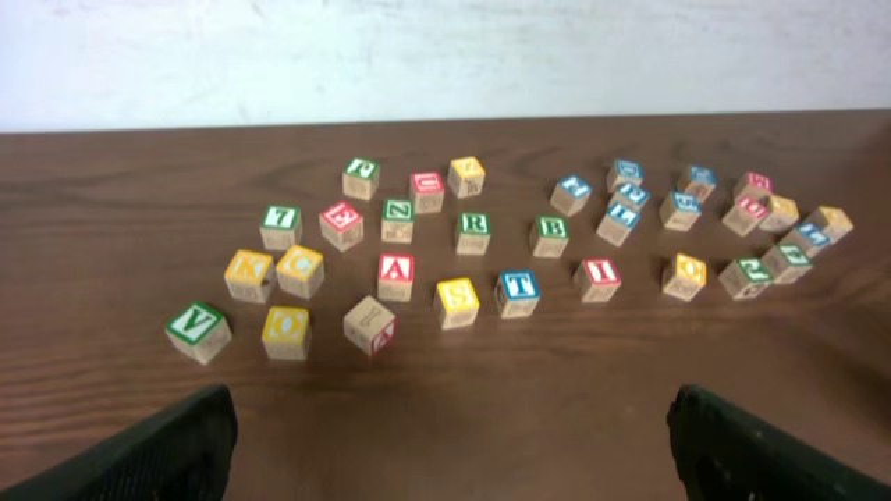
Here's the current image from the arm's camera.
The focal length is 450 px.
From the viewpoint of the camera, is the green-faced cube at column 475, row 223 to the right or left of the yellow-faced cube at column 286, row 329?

right

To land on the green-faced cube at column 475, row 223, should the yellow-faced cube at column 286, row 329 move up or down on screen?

up

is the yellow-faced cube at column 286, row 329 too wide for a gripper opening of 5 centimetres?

no

